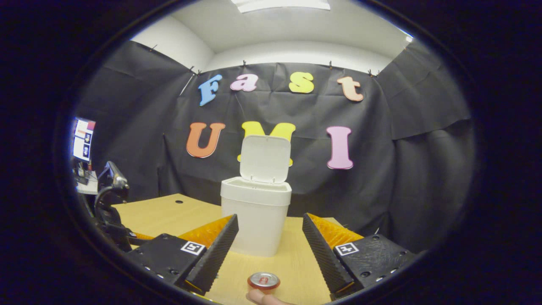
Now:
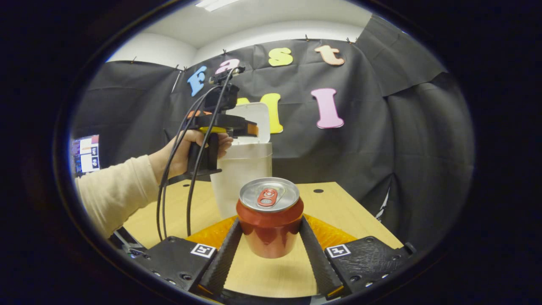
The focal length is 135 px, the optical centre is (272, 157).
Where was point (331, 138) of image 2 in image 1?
[337, 178]
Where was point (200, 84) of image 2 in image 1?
[212, 95]
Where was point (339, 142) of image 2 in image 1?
[344, 182]
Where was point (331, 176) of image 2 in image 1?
[331, 213]
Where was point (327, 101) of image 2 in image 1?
[341, 141]
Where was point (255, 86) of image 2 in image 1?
[270, 111]
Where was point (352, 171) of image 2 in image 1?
[350, 210]
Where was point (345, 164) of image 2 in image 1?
[346, 203]
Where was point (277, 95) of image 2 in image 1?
[293, 127]
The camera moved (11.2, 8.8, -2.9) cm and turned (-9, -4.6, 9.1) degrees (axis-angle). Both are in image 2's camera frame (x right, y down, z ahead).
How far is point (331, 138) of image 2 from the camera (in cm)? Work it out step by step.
Same point in image 1: (337, 178)
Lens distortion: too large to triangulate
Depth ≈ 74.3 cm
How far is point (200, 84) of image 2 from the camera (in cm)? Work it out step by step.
Same point in image 1: (212, 95)
Lens distortion: too large to triangulate
Depth ≈ 92.8 cm
